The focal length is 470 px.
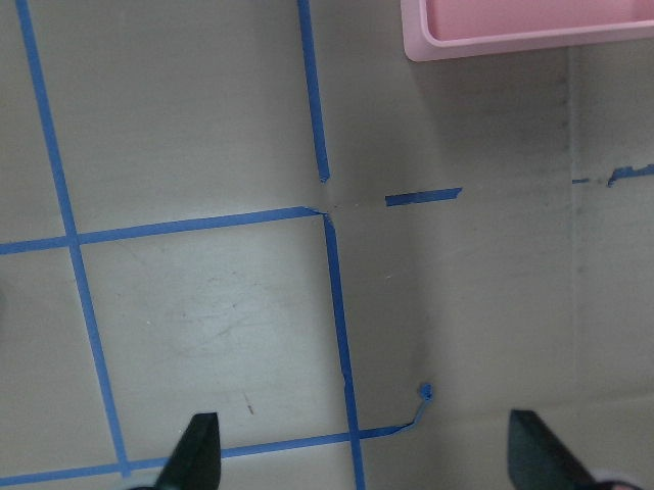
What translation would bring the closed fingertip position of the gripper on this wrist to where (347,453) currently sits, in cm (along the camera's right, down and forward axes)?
(0.7, 15.8, 33.3)

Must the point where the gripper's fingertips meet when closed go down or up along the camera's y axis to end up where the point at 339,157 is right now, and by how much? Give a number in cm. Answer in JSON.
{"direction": "up", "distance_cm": 13.9}

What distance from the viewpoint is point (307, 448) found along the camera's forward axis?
490 millimetres

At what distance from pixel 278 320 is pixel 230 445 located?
0.14 metres

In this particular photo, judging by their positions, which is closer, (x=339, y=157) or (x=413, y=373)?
(x=339, y=157)

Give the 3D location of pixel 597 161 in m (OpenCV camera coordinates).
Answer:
(0.252, -0.080, 0.445)

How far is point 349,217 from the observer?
44.4 cm

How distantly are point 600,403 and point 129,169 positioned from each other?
0.53 m

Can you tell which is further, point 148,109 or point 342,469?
point 342,469

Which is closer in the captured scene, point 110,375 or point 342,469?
point 110,375

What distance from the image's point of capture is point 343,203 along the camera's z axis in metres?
0.44

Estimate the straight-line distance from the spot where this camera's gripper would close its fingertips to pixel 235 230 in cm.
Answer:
30.6

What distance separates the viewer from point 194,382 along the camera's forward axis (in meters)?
0.47

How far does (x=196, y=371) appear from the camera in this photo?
0.47 metres

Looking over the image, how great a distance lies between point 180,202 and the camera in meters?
0.43

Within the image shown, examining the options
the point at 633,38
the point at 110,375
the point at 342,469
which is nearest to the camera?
the point at 633,38

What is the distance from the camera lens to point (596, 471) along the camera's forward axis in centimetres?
51.3

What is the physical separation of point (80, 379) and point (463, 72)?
46.3 centimetres

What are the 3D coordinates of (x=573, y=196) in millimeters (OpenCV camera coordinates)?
(232, -48, 451)

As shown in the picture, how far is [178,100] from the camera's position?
41.5 centimetres

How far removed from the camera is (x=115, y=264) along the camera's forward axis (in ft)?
1.45

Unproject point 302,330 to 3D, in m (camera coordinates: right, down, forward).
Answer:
(-0.026, 0.082, 0.464)

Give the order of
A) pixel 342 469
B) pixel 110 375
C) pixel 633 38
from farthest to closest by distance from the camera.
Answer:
pixel 342 469
pixel 110 375
pixel 633 38

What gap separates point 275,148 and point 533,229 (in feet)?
0.84

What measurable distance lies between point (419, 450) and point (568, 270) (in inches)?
9.44

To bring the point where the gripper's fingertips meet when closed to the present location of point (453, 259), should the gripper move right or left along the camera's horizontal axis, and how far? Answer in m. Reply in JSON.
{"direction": "right", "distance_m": 0.107}

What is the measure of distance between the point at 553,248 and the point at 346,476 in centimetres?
31.4
